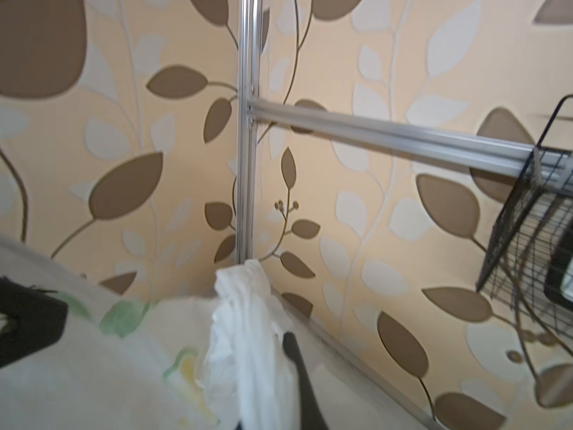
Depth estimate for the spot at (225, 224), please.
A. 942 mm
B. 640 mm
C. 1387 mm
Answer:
B
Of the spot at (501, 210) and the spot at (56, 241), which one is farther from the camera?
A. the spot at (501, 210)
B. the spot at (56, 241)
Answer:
B
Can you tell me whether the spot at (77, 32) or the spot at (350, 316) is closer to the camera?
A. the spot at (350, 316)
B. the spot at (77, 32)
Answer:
B
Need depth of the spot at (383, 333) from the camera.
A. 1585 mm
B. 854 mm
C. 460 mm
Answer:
C
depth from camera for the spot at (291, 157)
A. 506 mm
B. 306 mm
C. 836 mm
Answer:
A
